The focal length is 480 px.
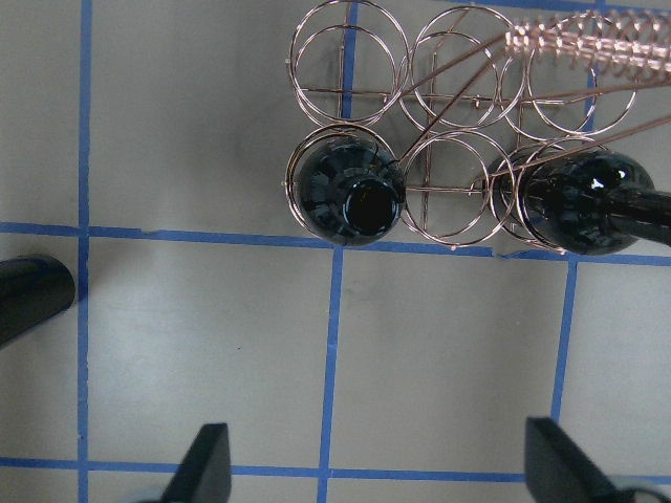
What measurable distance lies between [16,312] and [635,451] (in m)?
0.605

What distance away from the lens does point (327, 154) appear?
312 millimetres

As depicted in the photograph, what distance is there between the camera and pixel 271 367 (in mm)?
486

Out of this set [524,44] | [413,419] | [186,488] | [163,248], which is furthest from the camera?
[413,419]

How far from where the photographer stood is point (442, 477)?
1.666 ft

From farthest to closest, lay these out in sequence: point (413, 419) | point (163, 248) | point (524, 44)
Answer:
1. point (413, 419)
2. point (163, 248)
3. point (524, 44)

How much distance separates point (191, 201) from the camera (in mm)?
464

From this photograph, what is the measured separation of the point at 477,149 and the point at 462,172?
0.026m

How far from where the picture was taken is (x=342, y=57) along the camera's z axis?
45.3cm

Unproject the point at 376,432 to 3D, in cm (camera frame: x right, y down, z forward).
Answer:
(3.6, 19.0, 49.9)

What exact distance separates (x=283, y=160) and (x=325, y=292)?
135mm

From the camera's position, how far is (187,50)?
44.7 cm

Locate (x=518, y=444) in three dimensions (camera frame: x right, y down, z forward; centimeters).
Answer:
(18.5, 20.6, 50.7)

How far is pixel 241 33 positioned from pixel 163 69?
80 millimetres

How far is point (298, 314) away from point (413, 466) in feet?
0.662

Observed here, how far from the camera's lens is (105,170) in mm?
457

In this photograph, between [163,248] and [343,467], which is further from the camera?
[343,467]

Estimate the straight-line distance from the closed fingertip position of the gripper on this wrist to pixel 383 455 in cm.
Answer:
37.7

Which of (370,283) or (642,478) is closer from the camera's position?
(370,283)

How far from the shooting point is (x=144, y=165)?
0.458 m

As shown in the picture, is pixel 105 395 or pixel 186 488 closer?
pixel 186 488

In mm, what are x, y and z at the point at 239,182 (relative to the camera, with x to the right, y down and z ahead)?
(-98, -63, 464)

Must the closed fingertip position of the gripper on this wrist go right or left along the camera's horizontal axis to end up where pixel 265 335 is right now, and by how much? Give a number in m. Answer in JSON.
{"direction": "left", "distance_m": 0.087}

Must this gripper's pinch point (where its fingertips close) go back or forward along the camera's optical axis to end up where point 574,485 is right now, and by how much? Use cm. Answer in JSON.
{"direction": "back", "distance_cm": 4.5}

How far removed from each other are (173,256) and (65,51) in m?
0.211

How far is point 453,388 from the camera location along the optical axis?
0.497 m

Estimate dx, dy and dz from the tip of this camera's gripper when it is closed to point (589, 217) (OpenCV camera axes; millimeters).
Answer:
(147, -80, 148)
